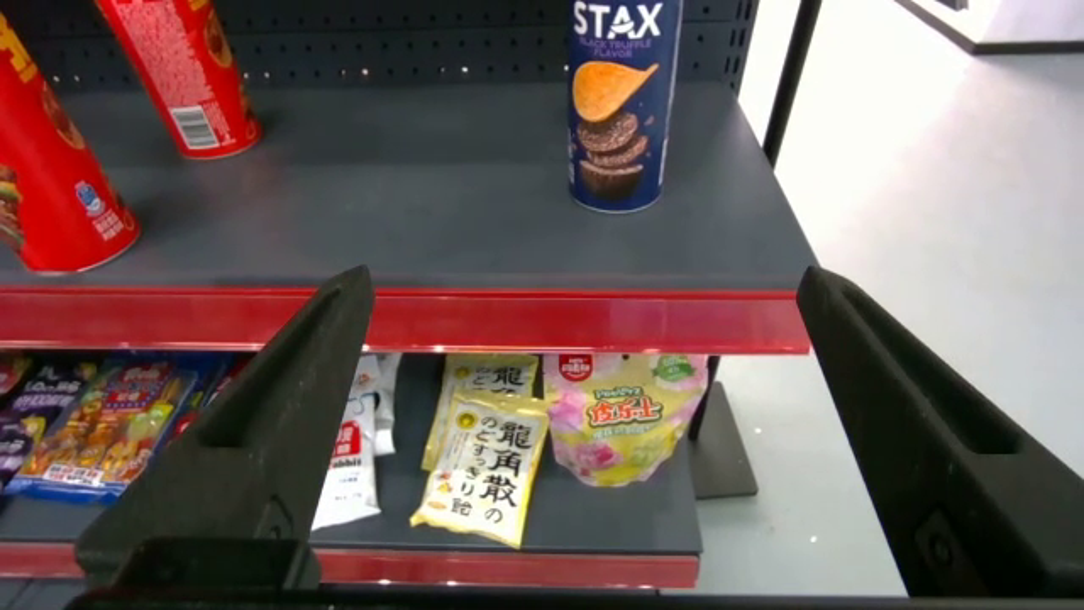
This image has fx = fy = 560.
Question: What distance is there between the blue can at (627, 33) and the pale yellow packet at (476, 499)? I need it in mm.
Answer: approximately 548 mm

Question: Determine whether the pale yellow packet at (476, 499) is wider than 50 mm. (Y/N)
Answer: Y

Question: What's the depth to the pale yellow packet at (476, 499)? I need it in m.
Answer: approximately 0.672 m

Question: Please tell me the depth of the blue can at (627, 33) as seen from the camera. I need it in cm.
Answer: approximately 30.2 cm

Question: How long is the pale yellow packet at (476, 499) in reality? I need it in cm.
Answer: approximately 19.0 cm

